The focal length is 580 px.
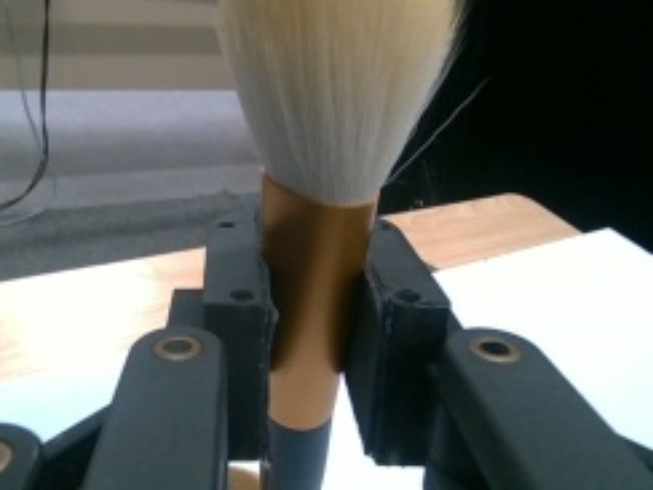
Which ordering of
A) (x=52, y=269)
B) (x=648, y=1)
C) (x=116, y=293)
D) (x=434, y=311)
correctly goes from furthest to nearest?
(x=52, y=269)
(x=648, y=1)
(x=116, y=293)
(x=434, y=311)

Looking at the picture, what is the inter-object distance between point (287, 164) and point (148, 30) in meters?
1.533

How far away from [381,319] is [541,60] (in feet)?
4.476

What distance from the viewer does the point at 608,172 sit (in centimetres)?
122.1

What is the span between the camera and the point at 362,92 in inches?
3.11

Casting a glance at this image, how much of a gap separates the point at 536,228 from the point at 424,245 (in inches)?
5.93

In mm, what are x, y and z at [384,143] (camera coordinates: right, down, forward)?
(8, -14, 84)

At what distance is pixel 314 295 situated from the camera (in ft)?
0.305

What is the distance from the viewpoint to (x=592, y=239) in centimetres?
60.1

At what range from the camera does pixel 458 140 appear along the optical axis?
1.536 meters

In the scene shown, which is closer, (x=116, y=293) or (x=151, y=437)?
(x=151, y=437)

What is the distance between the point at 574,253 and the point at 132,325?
407mm

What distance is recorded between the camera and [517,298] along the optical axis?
483 mm

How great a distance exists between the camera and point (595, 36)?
1.210 meters

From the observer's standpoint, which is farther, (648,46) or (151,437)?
(648,46)

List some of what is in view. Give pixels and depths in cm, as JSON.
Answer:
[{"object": "makeup brush", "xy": [314, 295], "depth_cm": 9.3}]

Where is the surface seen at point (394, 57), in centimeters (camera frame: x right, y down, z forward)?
(0.8, -2.4, 7.8)

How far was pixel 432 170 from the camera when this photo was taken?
1.620 metres
